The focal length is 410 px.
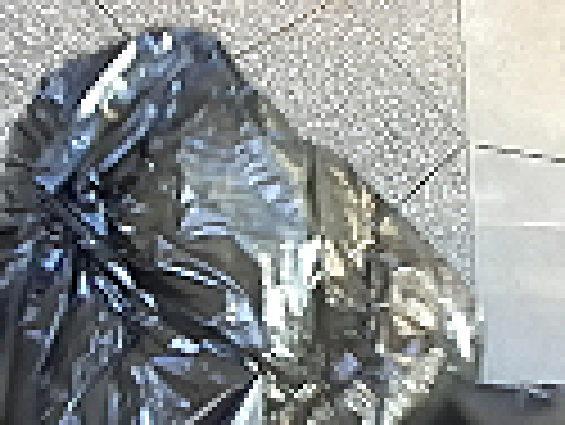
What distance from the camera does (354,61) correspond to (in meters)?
1.136

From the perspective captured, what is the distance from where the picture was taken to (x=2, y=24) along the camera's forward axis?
0.972 metres

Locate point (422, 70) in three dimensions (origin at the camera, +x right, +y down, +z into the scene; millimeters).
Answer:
(410, -417, 1165)

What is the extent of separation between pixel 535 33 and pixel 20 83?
1.477 m

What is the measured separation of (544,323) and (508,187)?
1.217ft

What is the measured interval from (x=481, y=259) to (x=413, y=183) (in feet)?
0.867

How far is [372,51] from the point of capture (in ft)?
3.789

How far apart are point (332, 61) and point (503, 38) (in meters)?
0.604

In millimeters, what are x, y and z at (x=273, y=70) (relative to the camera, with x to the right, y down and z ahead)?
(-22, -375, 1084)

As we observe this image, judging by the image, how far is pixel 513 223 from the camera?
1062 mm

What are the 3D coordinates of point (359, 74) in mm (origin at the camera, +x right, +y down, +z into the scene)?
(215, -384, 1125)

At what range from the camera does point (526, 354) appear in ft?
3.156

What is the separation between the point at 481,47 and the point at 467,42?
4.7cm

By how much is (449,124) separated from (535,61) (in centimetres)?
43.5

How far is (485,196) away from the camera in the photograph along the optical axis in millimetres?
1073

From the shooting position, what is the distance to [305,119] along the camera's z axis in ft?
3.462

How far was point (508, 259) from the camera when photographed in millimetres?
1029

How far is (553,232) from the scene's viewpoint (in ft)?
3.534
